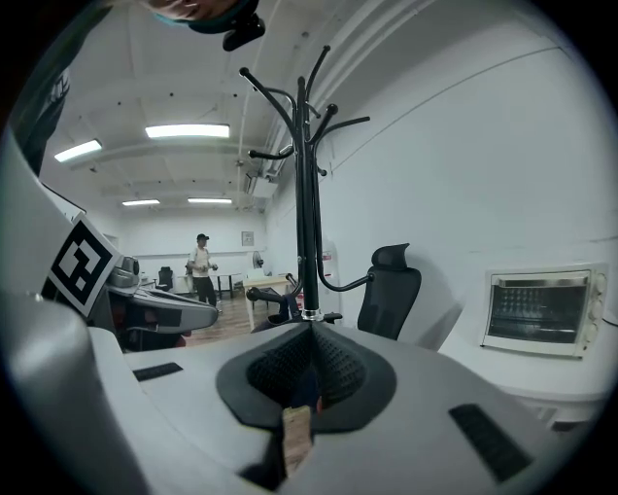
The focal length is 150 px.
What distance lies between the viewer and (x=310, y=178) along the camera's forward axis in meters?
0.32

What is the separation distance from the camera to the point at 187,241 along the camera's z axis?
14.157ft

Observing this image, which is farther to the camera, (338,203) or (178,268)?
(178,268)

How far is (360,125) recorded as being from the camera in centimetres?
127.1

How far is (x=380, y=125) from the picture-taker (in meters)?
1.06

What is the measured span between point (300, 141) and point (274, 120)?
2.49m

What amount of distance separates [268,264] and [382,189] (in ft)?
15.72

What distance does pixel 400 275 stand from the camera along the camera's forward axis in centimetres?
81.0

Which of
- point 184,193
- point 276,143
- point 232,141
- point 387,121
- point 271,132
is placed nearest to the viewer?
point 387,121

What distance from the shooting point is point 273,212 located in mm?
4619

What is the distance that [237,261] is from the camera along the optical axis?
5040mm

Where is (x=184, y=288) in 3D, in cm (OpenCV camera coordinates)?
(-440.9, 142.5, 417.5)

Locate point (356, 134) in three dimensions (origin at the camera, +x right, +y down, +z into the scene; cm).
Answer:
(51.6, -124.9, 135.0)

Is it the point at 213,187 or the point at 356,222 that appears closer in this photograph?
the point at 356,222

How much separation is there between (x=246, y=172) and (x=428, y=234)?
12.477ft

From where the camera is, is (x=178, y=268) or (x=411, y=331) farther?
(x=178, y=268)

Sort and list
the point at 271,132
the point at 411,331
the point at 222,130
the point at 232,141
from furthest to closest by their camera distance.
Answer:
the point at 232,141 → the point at 271,132 → the point at 222,130 → the point at 411,331

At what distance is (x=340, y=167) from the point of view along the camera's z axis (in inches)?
63.82

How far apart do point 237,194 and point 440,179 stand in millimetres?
4601

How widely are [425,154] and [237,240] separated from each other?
5.53m

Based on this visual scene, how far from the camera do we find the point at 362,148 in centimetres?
128.7

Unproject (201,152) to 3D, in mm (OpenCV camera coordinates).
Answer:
(-2362, -2097, 2482)

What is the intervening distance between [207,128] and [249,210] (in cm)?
397.1
